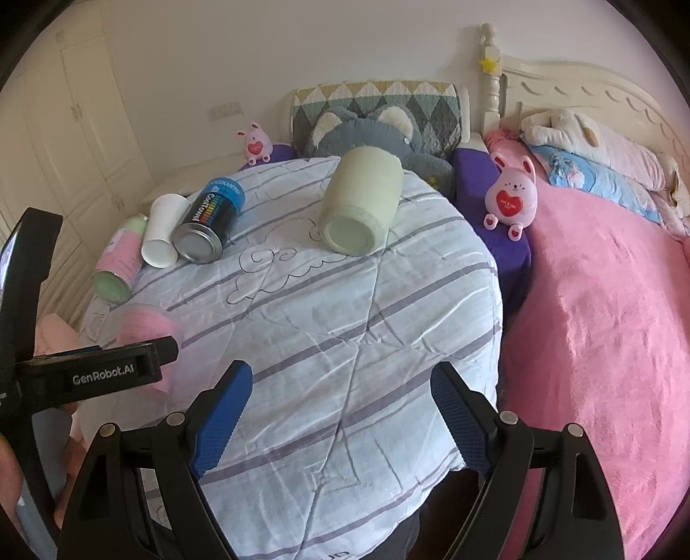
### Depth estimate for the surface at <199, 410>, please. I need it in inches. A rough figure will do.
about 3 in

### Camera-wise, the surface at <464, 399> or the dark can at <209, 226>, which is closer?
the surface at <464, 399>

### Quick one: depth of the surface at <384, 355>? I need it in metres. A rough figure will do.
about 0.18 m

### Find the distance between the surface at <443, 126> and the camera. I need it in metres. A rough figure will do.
about 0.74 m

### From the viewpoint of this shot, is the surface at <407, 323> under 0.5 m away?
yes

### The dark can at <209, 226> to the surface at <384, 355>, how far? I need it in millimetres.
about 216 mm

